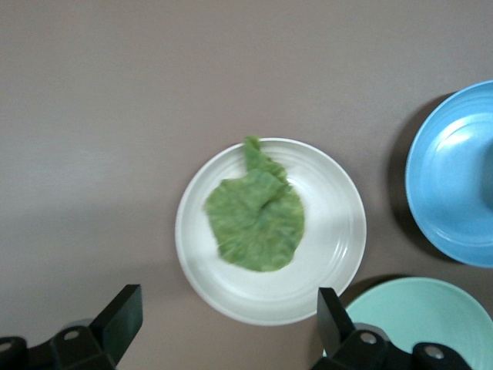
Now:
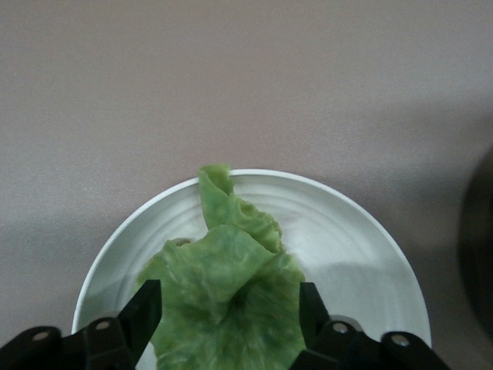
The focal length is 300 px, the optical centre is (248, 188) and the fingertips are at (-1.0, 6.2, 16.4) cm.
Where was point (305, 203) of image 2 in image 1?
[300, 157]
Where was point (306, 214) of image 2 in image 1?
[300, 163]
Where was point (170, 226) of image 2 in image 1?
[223, 171]
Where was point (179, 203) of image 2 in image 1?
[229, 158]
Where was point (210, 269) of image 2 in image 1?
[248, 193]
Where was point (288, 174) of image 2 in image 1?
[291, 140]
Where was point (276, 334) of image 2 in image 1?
[285, 230]
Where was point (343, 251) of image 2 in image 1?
[322, 184]
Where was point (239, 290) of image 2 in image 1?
[265, 204]
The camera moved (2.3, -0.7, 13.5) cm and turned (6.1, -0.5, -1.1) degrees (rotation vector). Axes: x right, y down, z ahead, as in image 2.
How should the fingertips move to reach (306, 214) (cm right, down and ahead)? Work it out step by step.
Match in image 1: (300, 163)
Lens distortion: small
With the camera's turn undone = (300, 163) rotated by (-6.1, 0.5, 1.1) degrees = (303, 196)
Disparity in y = 196 − 214 = -18 px
Pixels from centre = 196 − 188 = 8 px
Depth = (focal length × move down − pixels from centre × move ahead) / disparity = (300 × (-0.7) − 8 × 13.5) / (-18) = (-210 − 108) / (-18) = -318 / (-18) = 17.7 cm
Right of the camera = (x − centre x) × depth / focal length = (306 − 248) × 17.7 / 300 = 3.4 cm
Down from the camera = (y − centre y) × depth / focal length = (214 − 188) × 17.7 / 300 = 1.5 cm
Offset = (right, down, depth) − fingertips = (3.4, 1.5, 17.7) − (-1.0, 6.2, 16.4) = (4.4, -4.7, 1.3) cm
Between the fingers? no
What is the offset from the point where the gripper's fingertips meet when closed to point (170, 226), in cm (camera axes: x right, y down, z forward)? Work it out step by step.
Match in image 1: (223, 171)
Lens distortion: small
With the camera's turn undone = (223, 171) rotated by (-6.1, 0.5, 1.1) degrees = (226, 203)
Disparity in x = 226 − 170 = 56 px
Pixels from centre = 226 − 248 = -22 px
Depth = (focal length × move right − pixels from centre × move ahead) / disparity = (300 × 2.3 − (-22) × 13.5) / 56 = (690 − (-297)) / 56 = 987 / 56 = 17.6 cm
Right of the camera = (x − centre x) × depth / focal length = (170 − 248) × 17.6 / 300 = -4.6 cm
Down from the camera = (y − centre y) × depth / focal length = (226 − 188) × 17.6 / 300 = 2.2 cm
Offset = (right, down, depth) − fingertips = (-4.6, 2.2, 17.6) − (-1.0, 6.2, 16.4) = (-3.6, -4.0, 1.2) cm
Between the fingers? no
